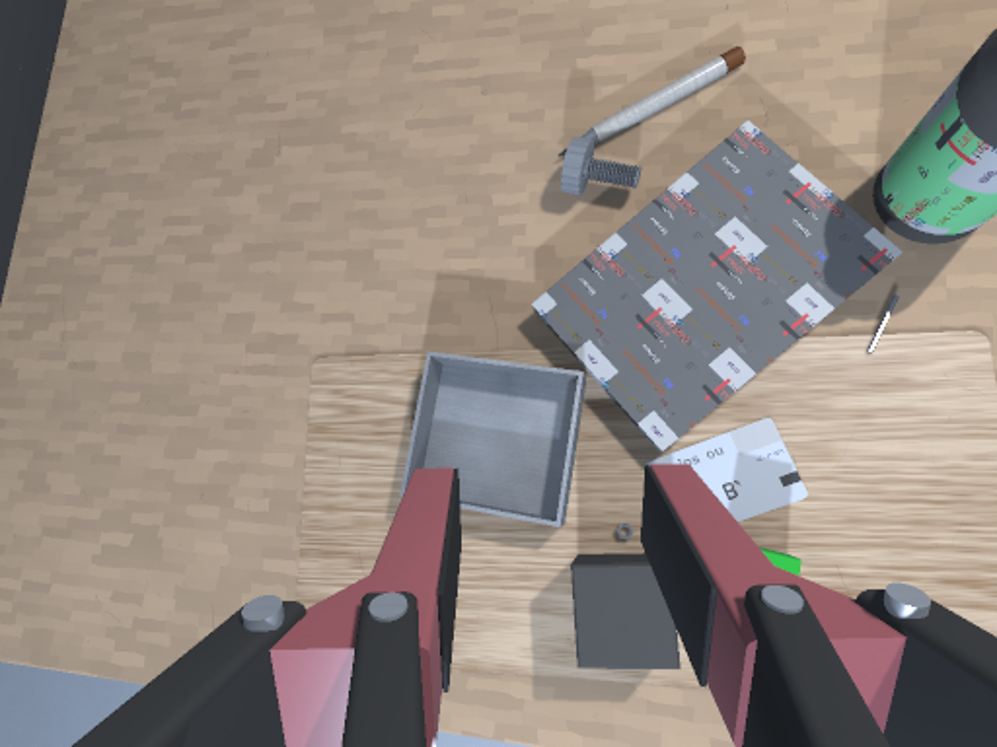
In this picture, the book is left of the gripper or right?
right
how far the spot at pixel <215, 619> from gripper fingers
Report lengths in millimeters. Number only.
420
Measured only along the gripper's pointing direction, how far away from the fingertips is the bolt (millimeters)? Number only.
337
Do the fingers need to come up or go down in the wrist cam's view to aim at the bolt?
up
If I wanted my jaws lined up with the marker, how far would I slide sideways (millimeters)? Number only. Positive means left.
-113
Gripper vs the cube at <622, 615> in the camera picture: move up or move down to point straight at it?
down
I'm trying to aim at the spot at pixel <657, 627> — tell me the sideways and up/down shift. Report lengths in millimeters. Number only. Positive means left and up.
(-78, -171)
need to line the fingers up with the bolt, which way, left or right?
right
